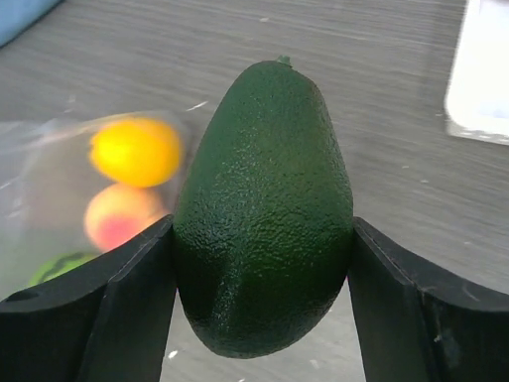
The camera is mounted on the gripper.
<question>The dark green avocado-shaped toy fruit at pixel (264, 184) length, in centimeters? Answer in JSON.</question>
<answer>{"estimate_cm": 9.6}</answer>
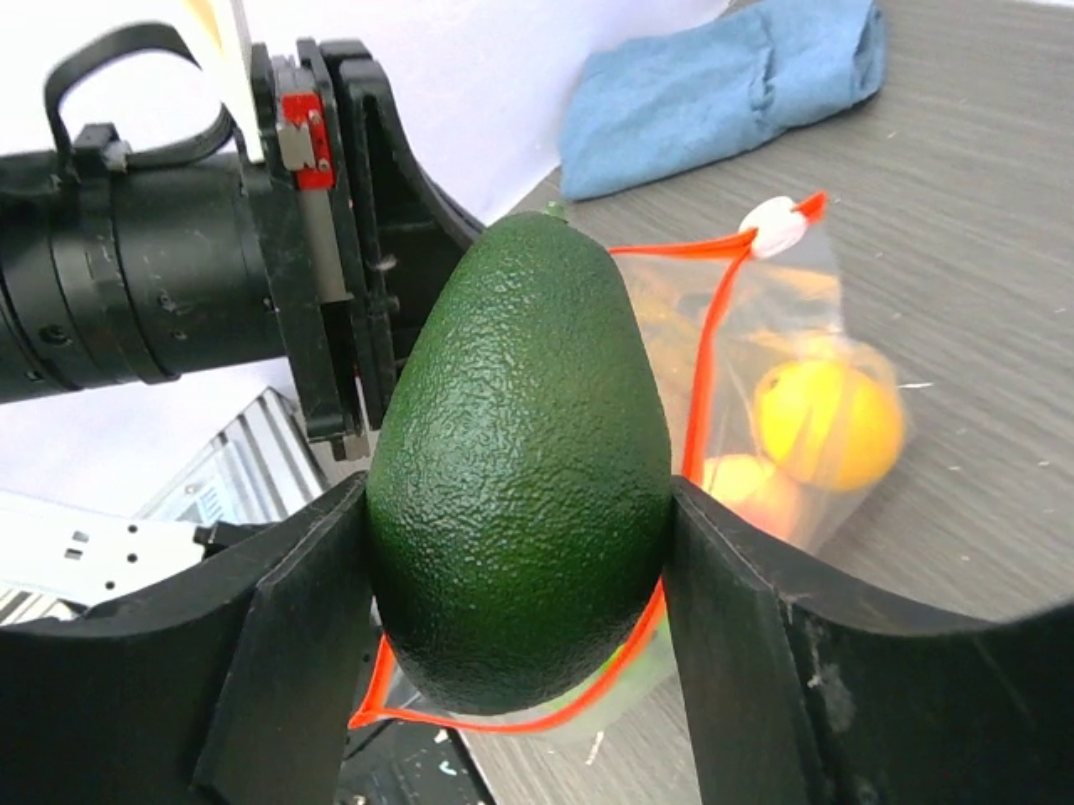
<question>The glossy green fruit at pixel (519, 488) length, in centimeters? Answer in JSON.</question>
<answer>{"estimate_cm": 9.5}</answer>
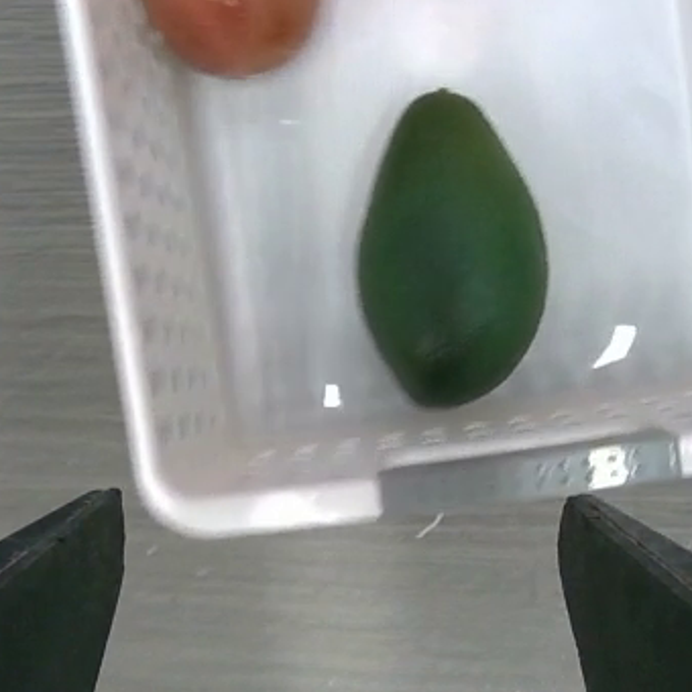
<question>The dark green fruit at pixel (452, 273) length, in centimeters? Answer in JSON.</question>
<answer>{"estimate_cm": 8.8}</answer>
